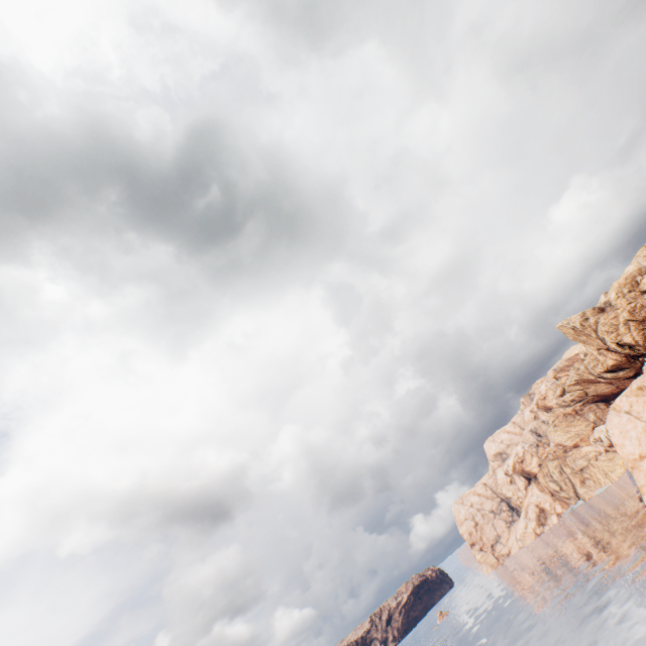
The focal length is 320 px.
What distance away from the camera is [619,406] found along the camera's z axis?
138 feet

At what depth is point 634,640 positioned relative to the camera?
40625mm

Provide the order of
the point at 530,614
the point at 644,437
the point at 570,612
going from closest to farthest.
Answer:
1. the point at 644,437
2. the point at 570,612
3. the point at 530,614

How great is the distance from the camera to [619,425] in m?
41.7

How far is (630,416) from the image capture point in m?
40.3

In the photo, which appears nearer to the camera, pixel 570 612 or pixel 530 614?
pixel 570 612

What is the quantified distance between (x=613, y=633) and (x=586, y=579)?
975 inches

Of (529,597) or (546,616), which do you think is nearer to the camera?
(546,616)

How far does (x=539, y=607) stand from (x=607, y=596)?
909 inches

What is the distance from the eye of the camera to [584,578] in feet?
215

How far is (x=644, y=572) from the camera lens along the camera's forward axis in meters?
51.6

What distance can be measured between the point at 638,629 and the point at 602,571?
26192 millimetres

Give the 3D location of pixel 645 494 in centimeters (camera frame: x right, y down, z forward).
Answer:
(3816, 2024, 3822)

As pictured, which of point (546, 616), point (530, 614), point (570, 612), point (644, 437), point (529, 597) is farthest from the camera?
point (529, 597)

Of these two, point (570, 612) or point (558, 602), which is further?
point (558, 602)

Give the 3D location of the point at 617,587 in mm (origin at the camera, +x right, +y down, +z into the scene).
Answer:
(48963, 44092, 53750)

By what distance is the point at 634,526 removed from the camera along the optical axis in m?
69.2

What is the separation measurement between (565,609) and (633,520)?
28148 mm

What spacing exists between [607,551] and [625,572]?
15.9m

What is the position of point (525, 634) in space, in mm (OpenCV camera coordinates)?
(40217, 61881, 64188)

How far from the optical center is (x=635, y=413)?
39750 mm

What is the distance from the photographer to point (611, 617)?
48.2m

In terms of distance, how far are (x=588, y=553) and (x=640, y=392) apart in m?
62.4
